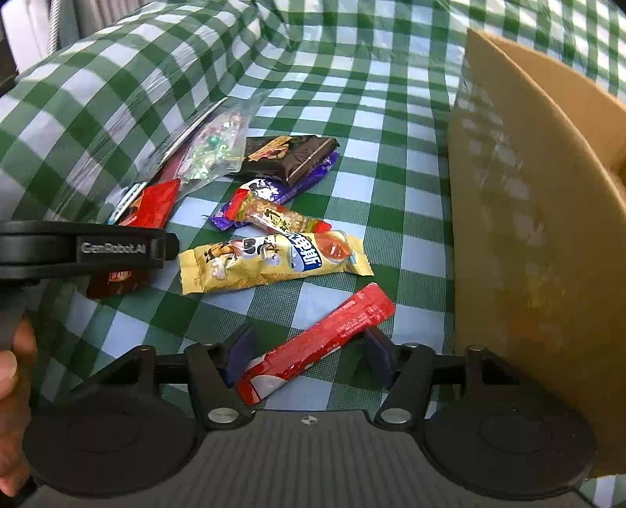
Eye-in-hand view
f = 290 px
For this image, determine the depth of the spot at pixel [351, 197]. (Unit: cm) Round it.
About 23 centimeters
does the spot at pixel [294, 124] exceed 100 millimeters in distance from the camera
Yes
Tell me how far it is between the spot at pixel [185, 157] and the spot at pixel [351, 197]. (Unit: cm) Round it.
About 16 centimeters
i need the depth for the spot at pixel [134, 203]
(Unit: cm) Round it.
About 24 centimeters
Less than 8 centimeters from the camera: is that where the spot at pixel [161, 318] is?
No
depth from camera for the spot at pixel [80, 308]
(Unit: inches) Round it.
About 7 inches
